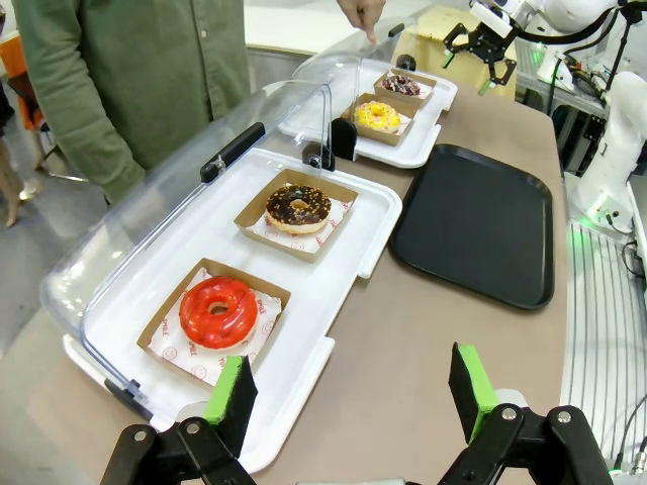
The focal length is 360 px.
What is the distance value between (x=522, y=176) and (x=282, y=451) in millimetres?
649

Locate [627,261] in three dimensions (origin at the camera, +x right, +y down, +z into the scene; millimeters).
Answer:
(748, -1, 708)

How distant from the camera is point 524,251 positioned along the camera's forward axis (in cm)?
53.3

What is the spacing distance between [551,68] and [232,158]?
1.81 meters

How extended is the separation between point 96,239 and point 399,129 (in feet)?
2.02

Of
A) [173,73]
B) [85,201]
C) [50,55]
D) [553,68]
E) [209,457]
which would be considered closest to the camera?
[209,457]

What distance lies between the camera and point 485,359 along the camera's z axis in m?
0.42

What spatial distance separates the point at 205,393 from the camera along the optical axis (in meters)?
0.37

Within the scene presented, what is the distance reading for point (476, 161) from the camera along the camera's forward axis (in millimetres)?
676

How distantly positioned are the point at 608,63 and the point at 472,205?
2297 millimetres

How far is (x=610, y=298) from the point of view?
63.6 cm

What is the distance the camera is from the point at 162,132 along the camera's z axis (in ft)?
1.84

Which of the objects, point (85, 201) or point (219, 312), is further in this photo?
point (85, 201)

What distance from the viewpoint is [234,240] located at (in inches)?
20.17

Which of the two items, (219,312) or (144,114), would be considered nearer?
(219,312)

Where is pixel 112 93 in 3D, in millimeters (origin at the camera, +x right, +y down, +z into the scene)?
(-347, -268, 466)

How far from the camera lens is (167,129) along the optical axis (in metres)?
0.56

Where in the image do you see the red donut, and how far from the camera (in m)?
(219, 311), 0.410 m
